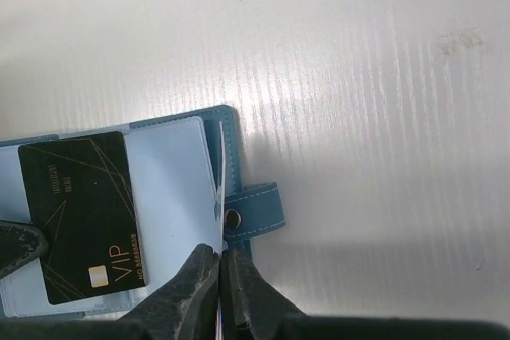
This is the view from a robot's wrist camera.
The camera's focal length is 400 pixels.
Query: Can u tell how long the black VIP credit card is
Result: 3.3 inches
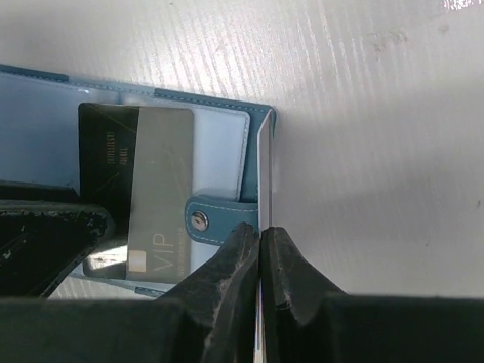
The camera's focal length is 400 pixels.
Query: Can u tell how long the grey VIP card located at column 159, row 240 is
Result: 3.3 inches
